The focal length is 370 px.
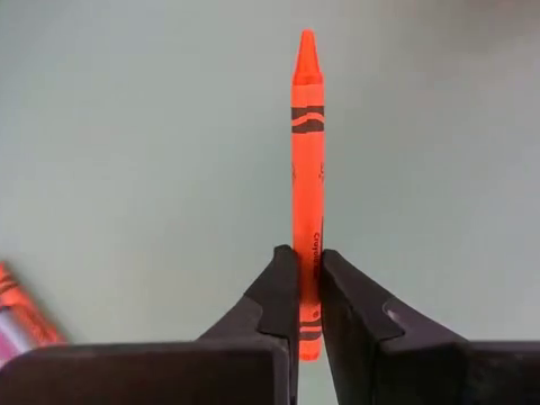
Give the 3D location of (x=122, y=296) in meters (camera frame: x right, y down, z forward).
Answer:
(-0.063, 0.040, 0.156)

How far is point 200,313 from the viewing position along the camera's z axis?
149mm

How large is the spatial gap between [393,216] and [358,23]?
74 millimetres

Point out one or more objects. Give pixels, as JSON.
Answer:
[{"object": "orange crayon", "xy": [305, 158]}]

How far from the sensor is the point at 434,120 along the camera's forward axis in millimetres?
137

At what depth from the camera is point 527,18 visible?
132mm

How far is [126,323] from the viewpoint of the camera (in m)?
0.157

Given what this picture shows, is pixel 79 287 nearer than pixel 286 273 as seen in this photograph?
No

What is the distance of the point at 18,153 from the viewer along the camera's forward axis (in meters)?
0.148

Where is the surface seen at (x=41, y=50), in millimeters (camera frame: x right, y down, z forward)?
(-87, -58, 139)

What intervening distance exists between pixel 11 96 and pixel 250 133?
9.5cm

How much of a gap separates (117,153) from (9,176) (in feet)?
0.155

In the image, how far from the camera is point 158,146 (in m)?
0.144

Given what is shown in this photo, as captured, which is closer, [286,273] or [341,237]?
[286,273]

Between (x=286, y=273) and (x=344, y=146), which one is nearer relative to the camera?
(x=286, y=273)

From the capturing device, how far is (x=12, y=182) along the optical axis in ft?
0.494

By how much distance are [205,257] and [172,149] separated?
0.045 metres

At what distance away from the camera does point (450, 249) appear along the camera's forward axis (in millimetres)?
143
